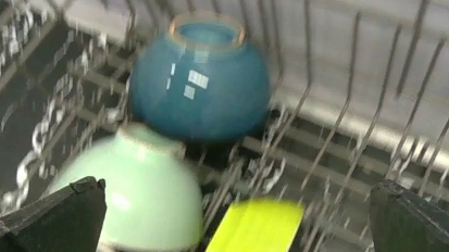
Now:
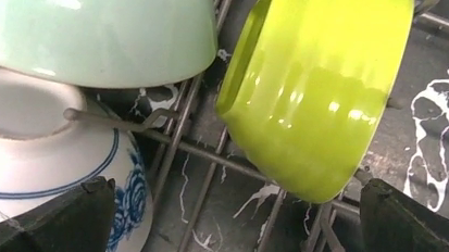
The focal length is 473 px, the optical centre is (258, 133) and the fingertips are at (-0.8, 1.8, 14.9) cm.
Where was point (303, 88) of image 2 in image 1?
out of view
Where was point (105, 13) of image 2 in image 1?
[136, 210]
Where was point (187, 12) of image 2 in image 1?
[182, 213]
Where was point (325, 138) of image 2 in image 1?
out of view
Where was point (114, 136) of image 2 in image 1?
out of view
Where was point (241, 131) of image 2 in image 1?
out of view
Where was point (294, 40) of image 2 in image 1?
[234, 231]
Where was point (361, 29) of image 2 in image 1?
[269, 228]
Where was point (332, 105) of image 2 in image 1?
out of view
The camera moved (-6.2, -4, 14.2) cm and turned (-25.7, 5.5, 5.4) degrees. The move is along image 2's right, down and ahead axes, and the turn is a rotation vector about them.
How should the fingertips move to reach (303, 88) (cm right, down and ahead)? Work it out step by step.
Match in image 1: out of view, so can't triangulate
Estimated depth ~ 17.2 cm
Right of the camera = (x - centre x) * depth / focal length = (303 - 258) * 17.2 / 473 = 1.6 cm
Down from the camera = (y - centre y) * depth / focal length = (88 - 133) * 17.2 / 473 = -1.6 cm
Offset = (right, down, depth) - fingertips = (1.6, -1.6, 17.2) - (-0.8, 1.8, 14.9) = (2.4, -3.4, 2.3) cm
Between the fingers? no
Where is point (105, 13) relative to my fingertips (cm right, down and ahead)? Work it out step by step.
Match in image 1: (136, 210)
Lens distortion: small
Corrected for the turn = (136, 210) rotated by (25.7, -5.5, -5.4) degrees = (80, 7)
Disparity in x = 80 - 105 = -25 px
Pixels from centre = 80 - 258 = -178 px
Depth = (focal length * move right - pixels from centre * move ahead) / disparity = (473 * (-6.2) - (-178) * 14.2) / (-25) = (-2932.6 - (-2527.6)) / (-25) = -405 / (-25) = 16.2 cm
Right of the camera = (x - centre x) * depth / focal length = (105 - 258) * 16.2 / 473 = -5.2 cm
Down from the camera = (y - centre y) * depth / focal length = (13 - 133) * 16.2 / 473 = -4.1 cm
Offset = (right, down, depth) - fingertips = (-5.2, -4.1, 16.2) - (-0.8, 1.8, 14.9) = (-4.4, -5.9, 1.3) cm
Between the fingers? no
